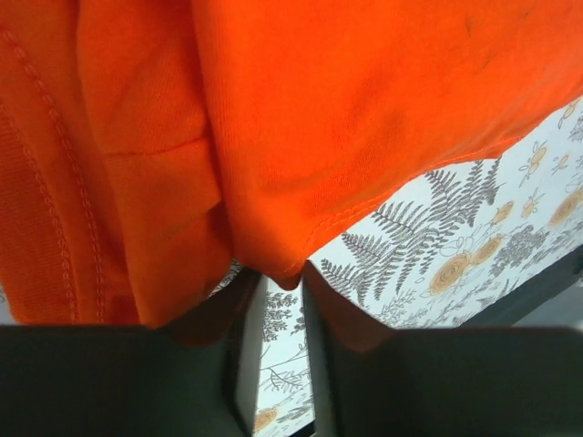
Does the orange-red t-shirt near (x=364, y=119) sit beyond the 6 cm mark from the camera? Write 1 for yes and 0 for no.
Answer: 1
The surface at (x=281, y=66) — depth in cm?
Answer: approximately 8.6 cm
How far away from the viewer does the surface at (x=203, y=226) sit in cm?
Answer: approximately 10.3 cm
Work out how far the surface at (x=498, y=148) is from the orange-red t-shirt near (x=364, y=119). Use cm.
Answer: approximately 10.0 cm
